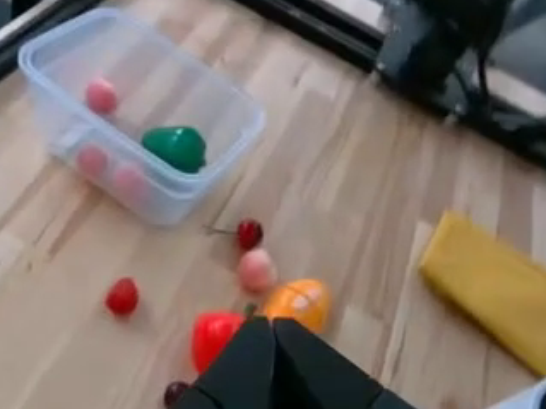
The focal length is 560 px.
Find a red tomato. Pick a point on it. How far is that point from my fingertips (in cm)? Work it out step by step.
Where the fingertips would meet: pixel (280, 346), depth ≈ 11.0 cm
Red tomato: pixel (216, 324), depth ≈ 36.9 cm
Forward = object depth - fingertip depth = 36.9 - 11.0 = 25.9 cm
Right of the fingertips ≈ -1.9 cm
Down from the fingertips ≈ 3.1 cm
Straight-line distance = √(forward² + right² + down²) = √(25.9² + (-1.9)² + 3.1²) = 26.2 cm
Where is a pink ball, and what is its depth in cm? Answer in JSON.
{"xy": [98, 84], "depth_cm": 48.8}
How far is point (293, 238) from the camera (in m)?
0.499
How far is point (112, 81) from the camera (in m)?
0.539
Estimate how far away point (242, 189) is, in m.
0.514
